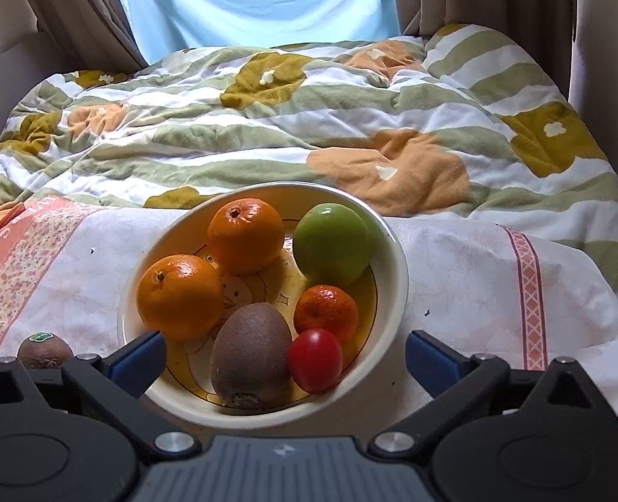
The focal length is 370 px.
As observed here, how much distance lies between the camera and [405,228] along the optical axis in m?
0.306

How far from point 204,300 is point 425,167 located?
481mm

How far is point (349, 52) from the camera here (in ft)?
3.436

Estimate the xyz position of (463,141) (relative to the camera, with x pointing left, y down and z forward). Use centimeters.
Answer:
(-28.0, -19.4, 61.4)

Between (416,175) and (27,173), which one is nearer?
(416,175)

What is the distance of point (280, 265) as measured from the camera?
0.939ft

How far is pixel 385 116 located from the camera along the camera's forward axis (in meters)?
0.708

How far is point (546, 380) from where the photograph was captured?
74mm

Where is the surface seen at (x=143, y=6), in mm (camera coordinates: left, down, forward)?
(720, -1097, 1289)

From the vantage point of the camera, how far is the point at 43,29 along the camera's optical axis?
1203 millimetres

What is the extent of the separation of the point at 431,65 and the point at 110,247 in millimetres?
939

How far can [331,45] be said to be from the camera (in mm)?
1104

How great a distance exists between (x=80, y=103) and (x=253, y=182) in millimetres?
936

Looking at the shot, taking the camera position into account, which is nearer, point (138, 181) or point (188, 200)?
point (188, 200)

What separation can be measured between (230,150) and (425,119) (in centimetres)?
41.7

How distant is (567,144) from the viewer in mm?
555

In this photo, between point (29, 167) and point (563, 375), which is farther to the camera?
point (29, 167)

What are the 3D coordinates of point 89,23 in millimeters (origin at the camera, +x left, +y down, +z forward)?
(926, -987, 1183)

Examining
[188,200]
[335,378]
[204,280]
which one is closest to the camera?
[335,378]

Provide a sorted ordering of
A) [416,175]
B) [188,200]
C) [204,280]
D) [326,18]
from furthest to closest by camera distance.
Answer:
1. [326,18]
2. [188,200]
3. [416,175]
4. [204,280]

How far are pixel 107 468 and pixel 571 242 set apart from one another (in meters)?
0.550

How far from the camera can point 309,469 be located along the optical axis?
0.170 feet

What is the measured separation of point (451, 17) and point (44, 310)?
117.0 centimetres
